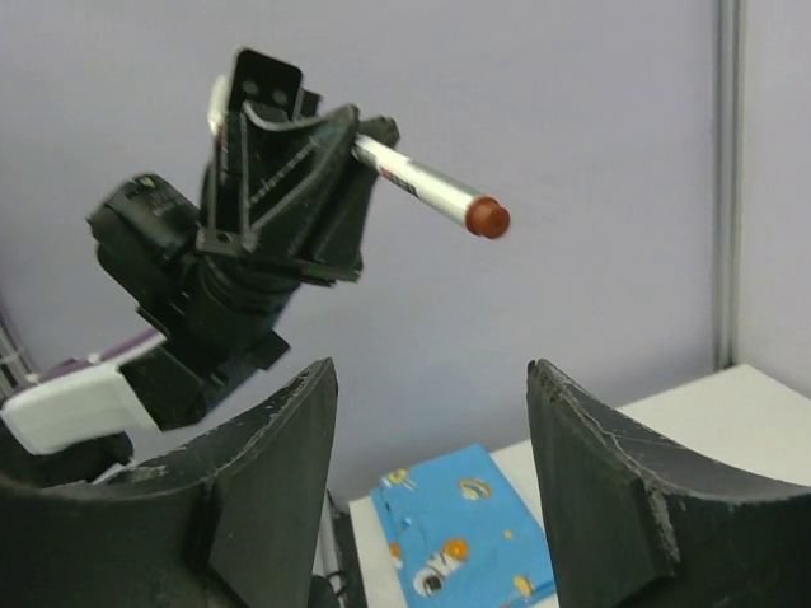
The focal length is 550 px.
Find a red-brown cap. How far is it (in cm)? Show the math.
Position in the image: (486, 215)
Edge pixels: (465, 218), (509, 218)
Size in pixels = 509 - 465 = 44 px
Actual size ≈ 1.1 cm
Depth = focal length × actual size / size in pixels = 550 × 1.1 / 44 = 13.8 cm
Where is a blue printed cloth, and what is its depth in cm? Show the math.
Position in the image: (468, 546)
Edge pixels: (394, 561), (530, 515)
Size in pixels = √((530 - 394)² + (561 - 515)²) = 144 px
Actual size ≈ 18.4 cm
Depth = focal length × actual size / size in pixels = 550 × 18.4 / 144 = 70.3 cm
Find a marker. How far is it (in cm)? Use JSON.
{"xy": [456, 200], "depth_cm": 15.1}
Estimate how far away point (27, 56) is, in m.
0.577
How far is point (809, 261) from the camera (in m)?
0.766
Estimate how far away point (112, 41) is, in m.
0.593
